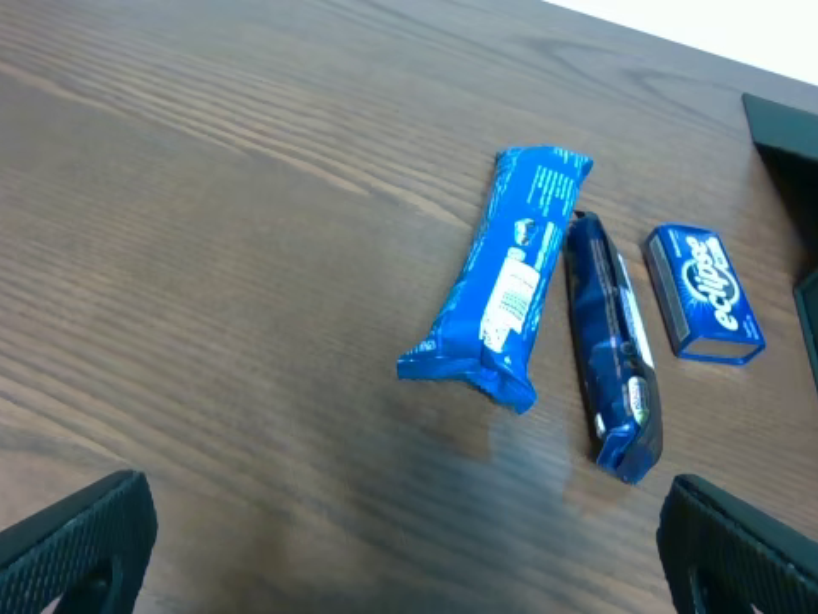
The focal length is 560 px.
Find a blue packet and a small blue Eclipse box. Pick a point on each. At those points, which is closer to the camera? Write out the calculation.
Blue packet: pixel (472, 350), depth: about 21.7 cm
Small blue Eclipse box: pixel (714, 333), depth: about 26.5 cm
Comparison: 21.7 < 26.5
Closer to the camera: blue packet
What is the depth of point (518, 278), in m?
0.236
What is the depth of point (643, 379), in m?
0.231
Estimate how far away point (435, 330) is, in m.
0.227
